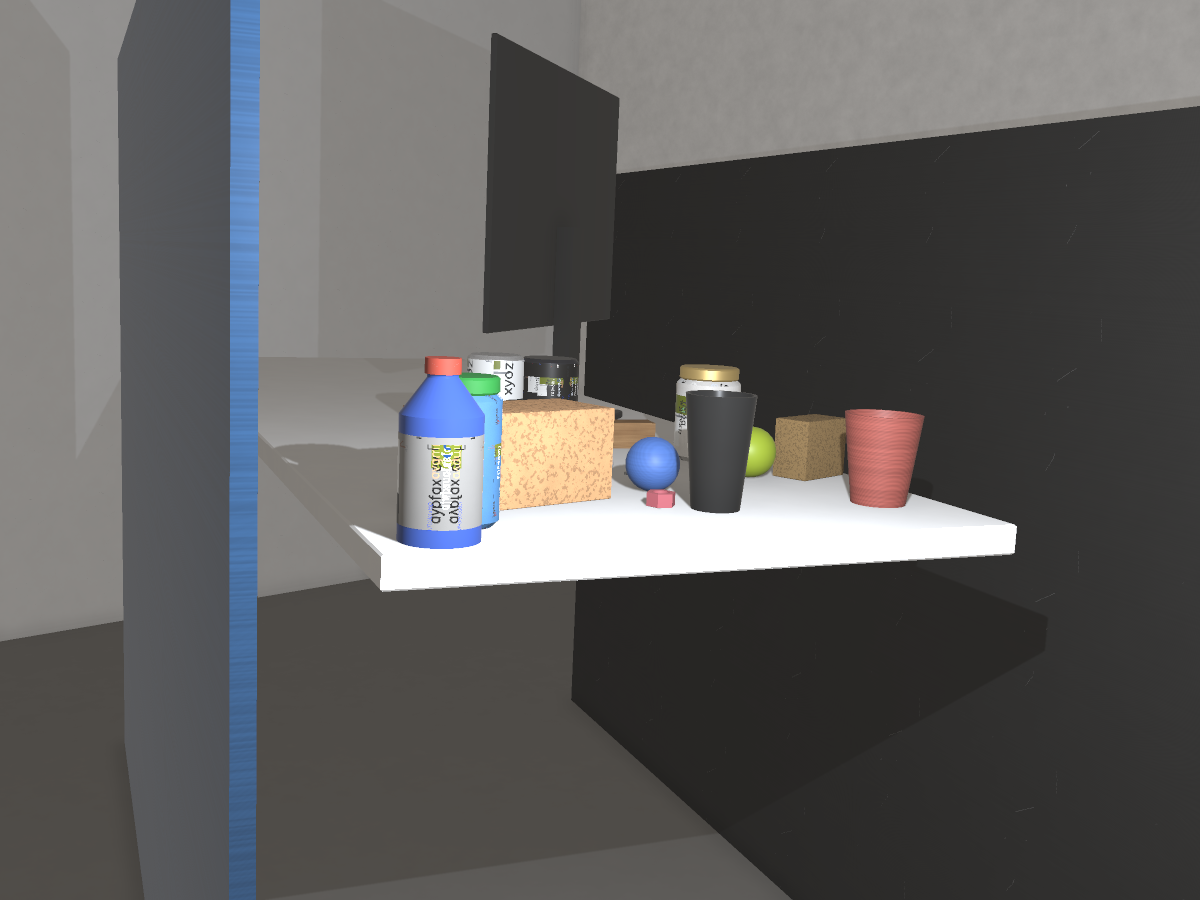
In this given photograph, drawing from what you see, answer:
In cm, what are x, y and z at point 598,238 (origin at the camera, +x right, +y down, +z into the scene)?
(-0.2, -33.7, 204.8)

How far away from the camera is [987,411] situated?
1.74 metres

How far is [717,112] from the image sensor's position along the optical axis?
13.811 feet

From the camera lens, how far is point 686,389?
1.54m

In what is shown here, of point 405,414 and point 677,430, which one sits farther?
point 677,430

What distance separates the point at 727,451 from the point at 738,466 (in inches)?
0.81

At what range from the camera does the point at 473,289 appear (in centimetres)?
444.1

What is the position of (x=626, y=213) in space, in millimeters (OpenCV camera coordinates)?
(58, -521, 2833)

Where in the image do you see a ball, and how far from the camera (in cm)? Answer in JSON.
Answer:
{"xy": [652, 464], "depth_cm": 130.4}

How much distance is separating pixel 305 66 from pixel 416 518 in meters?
3.17

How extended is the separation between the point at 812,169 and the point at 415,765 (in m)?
1.49

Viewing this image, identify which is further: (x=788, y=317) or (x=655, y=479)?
(x=788, y=317)

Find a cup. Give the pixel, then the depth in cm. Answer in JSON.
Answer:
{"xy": [881, 455], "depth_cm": 128.4}

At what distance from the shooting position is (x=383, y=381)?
2.35 metres

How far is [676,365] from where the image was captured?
8.576 feet

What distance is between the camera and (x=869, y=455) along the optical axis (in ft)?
4.23

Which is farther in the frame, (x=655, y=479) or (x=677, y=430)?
(x=677, y=430)

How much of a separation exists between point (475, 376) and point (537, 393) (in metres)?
0.51

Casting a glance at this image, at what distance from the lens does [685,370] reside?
1541 mm
